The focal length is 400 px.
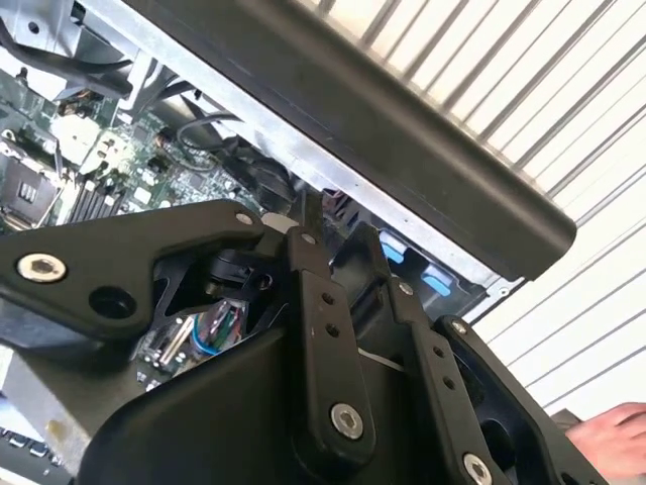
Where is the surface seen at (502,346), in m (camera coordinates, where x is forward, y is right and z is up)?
(0.417, 0.190, -0.110)

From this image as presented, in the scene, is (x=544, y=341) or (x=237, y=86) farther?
(x=544, y=341)

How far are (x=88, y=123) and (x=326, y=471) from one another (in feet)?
1.22

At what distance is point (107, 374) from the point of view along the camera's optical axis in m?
0.07

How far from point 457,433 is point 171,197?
0.34 m

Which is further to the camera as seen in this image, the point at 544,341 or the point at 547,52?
the point at 544,341

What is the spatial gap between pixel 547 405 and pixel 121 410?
513 millimetres

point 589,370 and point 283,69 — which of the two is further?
point 589,370

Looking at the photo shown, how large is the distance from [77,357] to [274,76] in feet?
0.42

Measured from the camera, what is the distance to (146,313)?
0.228 feet

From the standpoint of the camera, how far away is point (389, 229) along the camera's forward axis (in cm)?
20.2

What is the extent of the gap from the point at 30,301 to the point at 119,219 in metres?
0.03

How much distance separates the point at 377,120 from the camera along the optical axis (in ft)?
0.54

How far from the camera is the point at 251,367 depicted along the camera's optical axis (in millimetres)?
76

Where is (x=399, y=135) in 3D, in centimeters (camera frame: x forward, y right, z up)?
(16.5, 3.2, 4.3)

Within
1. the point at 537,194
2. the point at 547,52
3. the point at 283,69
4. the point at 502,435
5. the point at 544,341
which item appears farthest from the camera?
the point at 544,341

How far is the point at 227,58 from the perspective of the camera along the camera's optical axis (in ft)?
0.52

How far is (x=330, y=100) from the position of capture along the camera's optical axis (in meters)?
0.16

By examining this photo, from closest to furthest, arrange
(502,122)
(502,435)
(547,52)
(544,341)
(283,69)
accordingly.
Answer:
(502,435) < (283,69) < (547,52) < (502,122) < (544,341)

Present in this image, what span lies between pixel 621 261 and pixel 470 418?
0.36 meters

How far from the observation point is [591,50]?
0.28m

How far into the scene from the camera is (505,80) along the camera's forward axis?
0.29 m

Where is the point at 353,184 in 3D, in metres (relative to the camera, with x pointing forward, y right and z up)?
(0.178, 0.014, 0.025)
